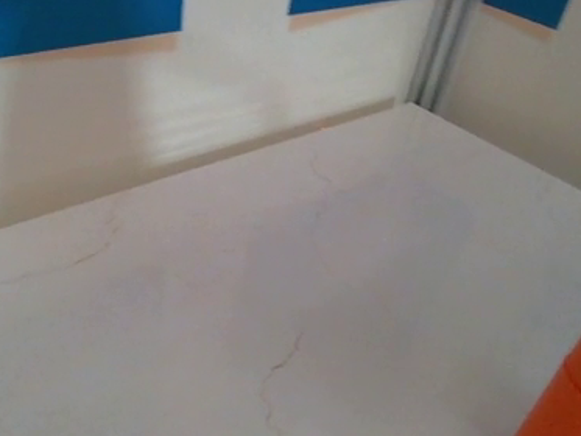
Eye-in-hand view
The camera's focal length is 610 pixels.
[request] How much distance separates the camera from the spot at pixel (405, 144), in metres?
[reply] Approx. 0.706 m.
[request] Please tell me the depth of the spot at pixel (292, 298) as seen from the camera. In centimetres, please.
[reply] Approx. 45.8 cm.
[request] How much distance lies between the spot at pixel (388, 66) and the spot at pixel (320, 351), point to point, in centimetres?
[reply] Approx. 46.0 cm.
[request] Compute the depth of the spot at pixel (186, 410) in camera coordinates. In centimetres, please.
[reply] Approx. 35.9 cm.
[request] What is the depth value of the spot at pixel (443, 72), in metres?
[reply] Approx. 0.807 m.
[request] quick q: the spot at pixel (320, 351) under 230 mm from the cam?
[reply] No.
